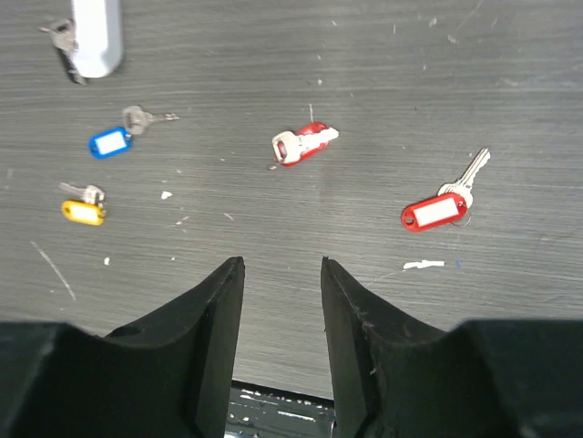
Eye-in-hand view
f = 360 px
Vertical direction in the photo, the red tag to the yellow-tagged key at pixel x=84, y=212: down.
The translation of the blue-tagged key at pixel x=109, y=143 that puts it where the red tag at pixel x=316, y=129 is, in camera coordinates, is 0.186 meters right, 0.001 meters up and 0.046 meters back.
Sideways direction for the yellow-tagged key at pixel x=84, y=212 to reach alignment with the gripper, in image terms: right.
